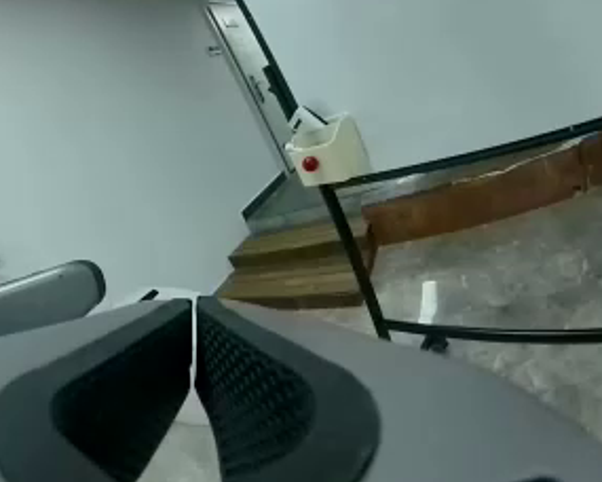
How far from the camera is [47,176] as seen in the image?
4.069 feet

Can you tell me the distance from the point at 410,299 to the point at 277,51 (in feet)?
4.37

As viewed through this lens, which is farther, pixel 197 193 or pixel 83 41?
pixel 197 193

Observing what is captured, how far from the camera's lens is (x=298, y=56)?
0.62 m

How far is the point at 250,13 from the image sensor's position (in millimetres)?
600

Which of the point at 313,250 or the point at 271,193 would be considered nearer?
the point at 313,250

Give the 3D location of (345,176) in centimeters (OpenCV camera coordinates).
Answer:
(8.7, -12.0, 62.6)

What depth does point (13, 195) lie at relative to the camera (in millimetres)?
1088

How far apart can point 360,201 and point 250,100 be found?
1644 mm

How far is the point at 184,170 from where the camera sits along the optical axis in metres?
2.09

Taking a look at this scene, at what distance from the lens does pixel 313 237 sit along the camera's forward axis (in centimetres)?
212.5

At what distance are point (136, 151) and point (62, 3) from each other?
1.18 m

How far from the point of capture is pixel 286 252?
2.15m

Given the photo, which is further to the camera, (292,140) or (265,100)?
(265,100)

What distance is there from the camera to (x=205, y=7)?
2.62 m

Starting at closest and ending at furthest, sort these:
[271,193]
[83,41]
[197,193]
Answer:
[83,41] → [197,193] → [271,193]

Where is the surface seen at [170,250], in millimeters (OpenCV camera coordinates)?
(-795, 88, 1908)

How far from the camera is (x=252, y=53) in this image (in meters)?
3.21

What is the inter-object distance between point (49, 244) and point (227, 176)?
149.3cm

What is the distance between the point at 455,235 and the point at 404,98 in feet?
4.76

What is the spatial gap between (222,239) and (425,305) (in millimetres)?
1413

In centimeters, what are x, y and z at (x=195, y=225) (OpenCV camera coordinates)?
(-70.6, -8.8, 212.1)

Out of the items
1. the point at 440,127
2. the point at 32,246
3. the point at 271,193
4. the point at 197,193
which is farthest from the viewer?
the point at 271,193
